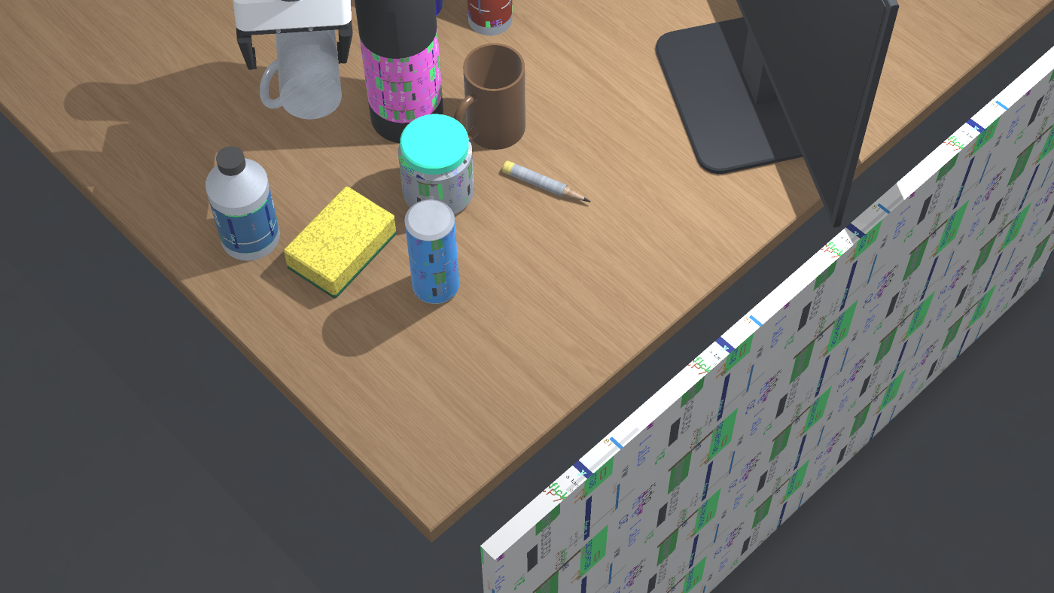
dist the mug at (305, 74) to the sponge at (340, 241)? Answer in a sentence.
I get 0.20 meters.
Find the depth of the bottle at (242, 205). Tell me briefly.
Estimated at 1.82 meters.
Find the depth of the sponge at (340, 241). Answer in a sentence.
The sponge at (340, 241) sits about 1.88 meters away.
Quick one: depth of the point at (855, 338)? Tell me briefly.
Close to 2.01 meters.
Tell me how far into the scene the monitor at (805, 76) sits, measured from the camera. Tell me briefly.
Roughly 1.77 meters from the viewpoint.
